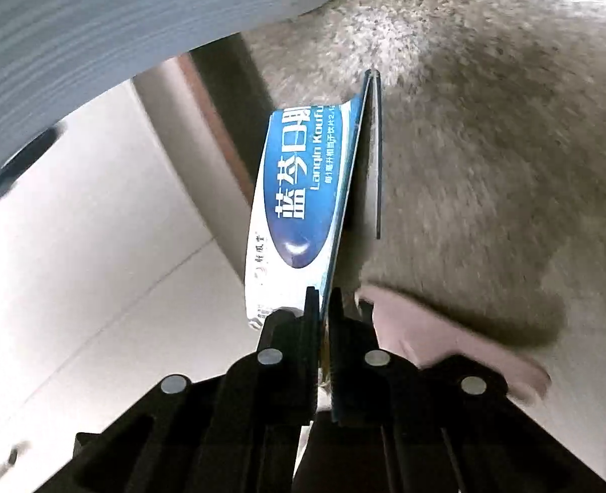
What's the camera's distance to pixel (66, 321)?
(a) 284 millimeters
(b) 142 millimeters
a
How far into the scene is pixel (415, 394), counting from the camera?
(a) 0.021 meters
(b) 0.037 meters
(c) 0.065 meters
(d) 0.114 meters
c
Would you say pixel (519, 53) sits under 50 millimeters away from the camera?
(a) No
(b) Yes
a
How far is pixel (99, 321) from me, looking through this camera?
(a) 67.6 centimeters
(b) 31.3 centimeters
b
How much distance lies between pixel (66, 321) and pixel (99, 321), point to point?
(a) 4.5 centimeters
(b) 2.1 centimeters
a
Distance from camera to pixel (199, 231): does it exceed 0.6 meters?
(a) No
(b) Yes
a
